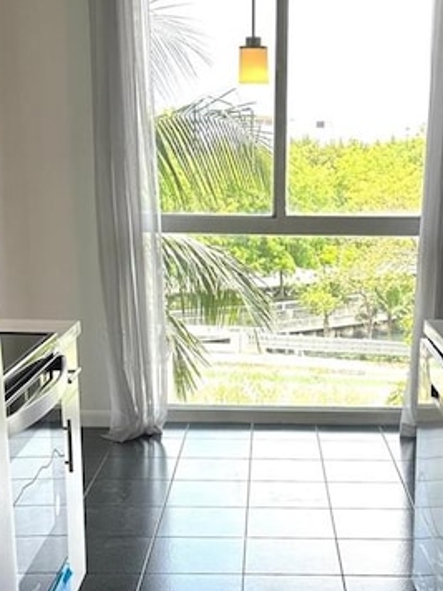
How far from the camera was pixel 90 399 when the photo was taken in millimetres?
5499

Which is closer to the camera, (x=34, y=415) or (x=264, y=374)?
(x=34, y=415)

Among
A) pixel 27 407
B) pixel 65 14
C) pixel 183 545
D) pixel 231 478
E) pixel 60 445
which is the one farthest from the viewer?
pixel 65 14

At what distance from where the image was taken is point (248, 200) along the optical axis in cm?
543

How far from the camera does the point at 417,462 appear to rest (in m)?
3.11

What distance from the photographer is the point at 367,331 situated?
5.51 m

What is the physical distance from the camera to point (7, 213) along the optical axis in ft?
16.7

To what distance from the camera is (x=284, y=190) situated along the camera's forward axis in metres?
5.41

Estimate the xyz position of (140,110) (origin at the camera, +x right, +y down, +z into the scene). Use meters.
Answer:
(-0.39, -0.87, 5.11)

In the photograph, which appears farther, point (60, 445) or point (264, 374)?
point (264, 374)

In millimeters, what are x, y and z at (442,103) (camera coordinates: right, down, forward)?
(1079, -919, 5087)

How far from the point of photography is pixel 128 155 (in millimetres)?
5102

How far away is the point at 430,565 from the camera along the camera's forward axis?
9.16 feet

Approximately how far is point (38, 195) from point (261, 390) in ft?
5.11

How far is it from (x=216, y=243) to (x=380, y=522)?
2043 millimetres

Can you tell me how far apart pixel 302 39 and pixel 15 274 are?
74.1 inches

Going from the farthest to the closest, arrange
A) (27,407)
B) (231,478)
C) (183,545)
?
(231,478), (183,545), (27,407)

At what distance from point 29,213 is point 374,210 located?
178 cm

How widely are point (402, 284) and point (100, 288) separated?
160 centimetres

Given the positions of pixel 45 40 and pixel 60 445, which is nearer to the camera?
pixel 60 445

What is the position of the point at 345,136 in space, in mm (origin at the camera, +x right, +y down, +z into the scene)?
(648, -805, 5398)

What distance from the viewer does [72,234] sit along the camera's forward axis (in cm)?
538

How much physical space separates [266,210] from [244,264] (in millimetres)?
307
